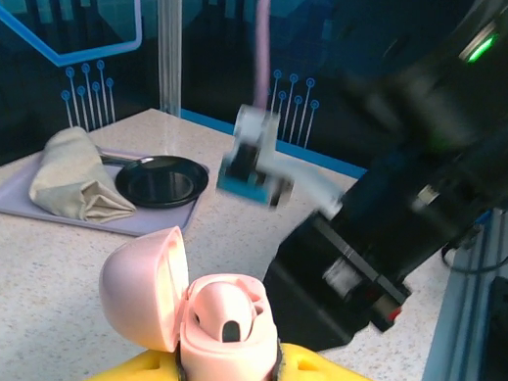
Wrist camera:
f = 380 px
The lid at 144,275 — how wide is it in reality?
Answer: 20 millimeters
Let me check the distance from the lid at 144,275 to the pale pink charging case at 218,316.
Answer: 17 millimeters
